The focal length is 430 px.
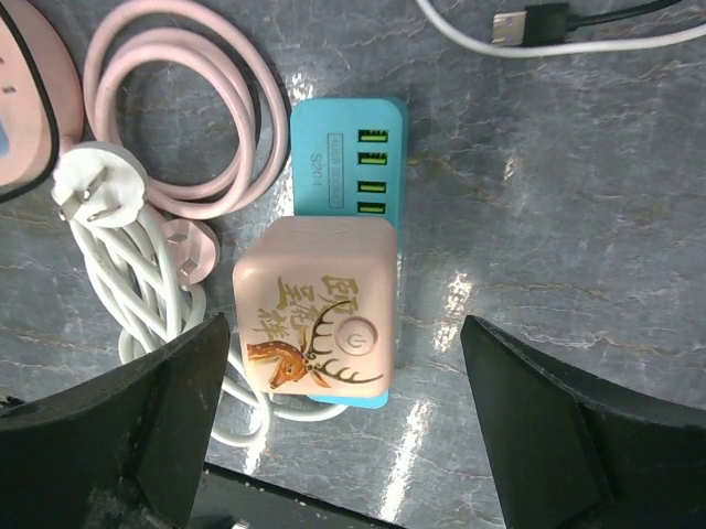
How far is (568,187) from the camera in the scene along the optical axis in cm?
20.2

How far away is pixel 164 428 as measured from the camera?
9.7 centimetres

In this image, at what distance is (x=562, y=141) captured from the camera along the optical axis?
0.196m

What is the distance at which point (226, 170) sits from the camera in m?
0.228

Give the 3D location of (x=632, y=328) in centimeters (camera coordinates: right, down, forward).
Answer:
(14.6, 3.3, 22.2)

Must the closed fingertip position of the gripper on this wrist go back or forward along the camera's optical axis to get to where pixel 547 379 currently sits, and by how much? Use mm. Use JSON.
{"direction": "back", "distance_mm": 61}

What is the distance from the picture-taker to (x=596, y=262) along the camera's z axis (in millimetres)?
213

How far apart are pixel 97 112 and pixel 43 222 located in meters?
0.101

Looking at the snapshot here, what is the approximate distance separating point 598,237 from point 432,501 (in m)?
0.206

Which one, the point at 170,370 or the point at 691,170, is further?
the point at 691,170

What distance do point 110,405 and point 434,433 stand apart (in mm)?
232

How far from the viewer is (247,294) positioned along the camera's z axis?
0.491 ft

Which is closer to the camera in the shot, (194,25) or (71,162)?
(71,162)

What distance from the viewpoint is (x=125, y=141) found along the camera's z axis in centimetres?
23.7

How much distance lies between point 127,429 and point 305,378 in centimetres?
8.2

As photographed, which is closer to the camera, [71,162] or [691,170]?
[71,162]

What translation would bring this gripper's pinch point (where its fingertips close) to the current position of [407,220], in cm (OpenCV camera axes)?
(3.1, -4.4, 7.4)

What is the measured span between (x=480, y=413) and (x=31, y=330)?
12.65 inches

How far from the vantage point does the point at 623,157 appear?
193 mm

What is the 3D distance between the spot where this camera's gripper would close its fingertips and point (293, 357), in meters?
0.024

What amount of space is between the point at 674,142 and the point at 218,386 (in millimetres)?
212

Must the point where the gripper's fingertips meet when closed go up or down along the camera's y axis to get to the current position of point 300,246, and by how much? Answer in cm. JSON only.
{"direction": "up", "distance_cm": 2.7}

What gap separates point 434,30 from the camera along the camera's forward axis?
0.189 meters

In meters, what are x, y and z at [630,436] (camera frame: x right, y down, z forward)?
(0.040, 0.025, 0.061)

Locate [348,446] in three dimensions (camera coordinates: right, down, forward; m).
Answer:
(-0.002, 0.123, 0.290)

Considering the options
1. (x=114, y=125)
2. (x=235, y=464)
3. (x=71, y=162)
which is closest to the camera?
(x=71, y=162)

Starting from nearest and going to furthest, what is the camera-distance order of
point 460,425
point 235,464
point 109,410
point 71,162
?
point 109,410, point 71,162, point 460,425, point 235,464
